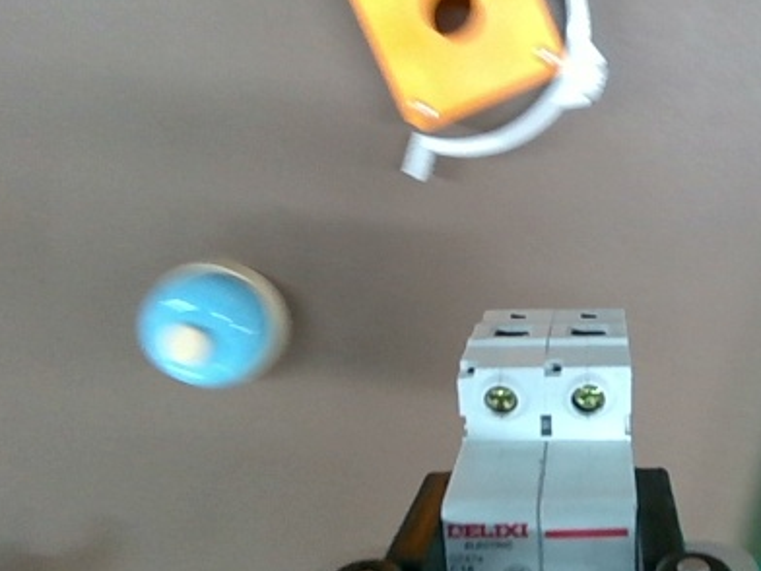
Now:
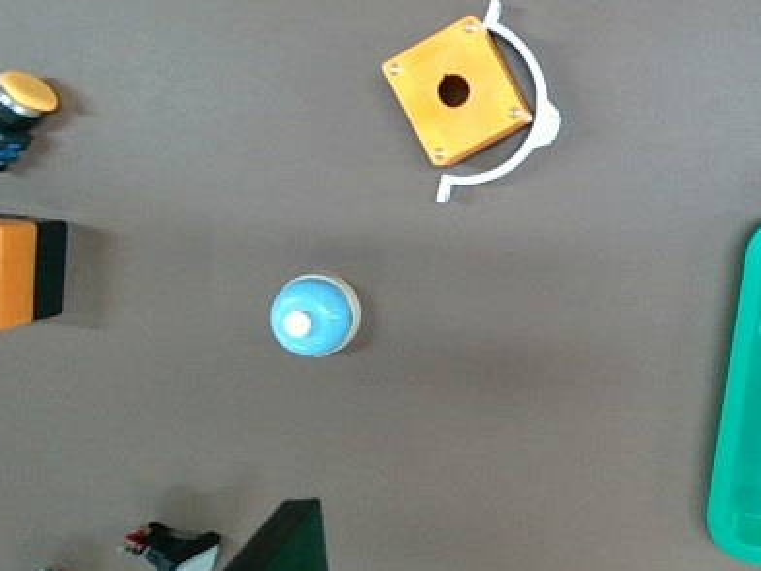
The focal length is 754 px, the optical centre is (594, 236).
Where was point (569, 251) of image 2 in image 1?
[594, 258]
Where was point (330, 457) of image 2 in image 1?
[232, 516]
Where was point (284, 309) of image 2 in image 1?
[167, 319]
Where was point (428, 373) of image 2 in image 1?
[378, 412]
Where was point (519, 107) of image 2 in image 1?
[550, 47]
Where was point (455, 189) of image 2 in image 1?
[439, 160]
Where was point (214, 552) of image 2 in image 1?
out of view
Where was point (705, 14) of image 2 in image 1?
out of view
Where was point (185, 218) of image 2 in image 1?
[13, 165]
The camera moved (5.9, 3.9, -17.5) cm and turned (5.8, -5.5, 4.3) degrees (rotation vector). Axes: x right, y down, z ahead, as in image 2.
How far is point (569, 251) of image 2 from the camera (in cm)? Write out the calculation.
Same point in image 1: (594, 258)
Lens distortion: small
With the camera's turn undone = (594, 258) rotated by (-5.8, 5.5, -4.3) degrees = (671, 332)
Shift in x = 671 − 569 = 102 px
Pixels from centre = 671 − 594 = 77 px
Depth = (focal length × move right − pixels from centre × move ahead) ÷ shift = (754 × 5.9 − 77 × (-17.5)) ÷ 102 = (4448.6 − (-1347.5)) ÷ 102 = 5796.1 ÷ 102 = 56.8 cm
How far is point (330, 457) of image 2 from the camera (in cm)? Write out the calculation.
Same point in image 1: (232, 516)
Lens distortion: small
With the camera's turn undone = (232, 516) rotated by (-5.8, 5.5, -4.3) degrees = (328, 618)
Shift in y = 618 − 457 = 161 px
Pixels from centre = 618 − 236 = 382 px
Depth = (focal length × move down − pixels from centre × move ahead) ÷ shift = (754 × 3.9 − 382 × (-17.5)) ÷ 161 = (2940.6 − (-6685)) ÷ 161 = 9625.6 ÷ 161 = 59.8 cm
